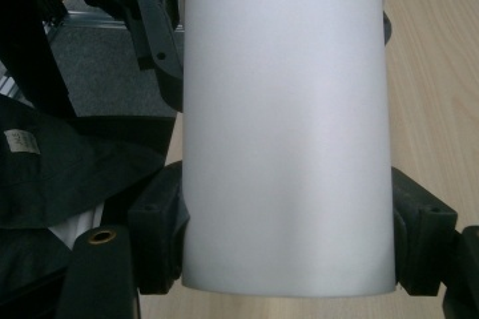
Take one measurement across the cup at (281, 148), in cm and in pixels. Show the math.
Actual size ~ 5.5 cm
Edge pixels: (184, 148), (389, 148)
Size in the image = 389 - 184 = 205 px
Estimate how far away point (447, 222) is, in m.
0.068
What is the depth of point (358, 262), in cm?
6.9
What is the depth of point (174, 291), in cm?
17.3
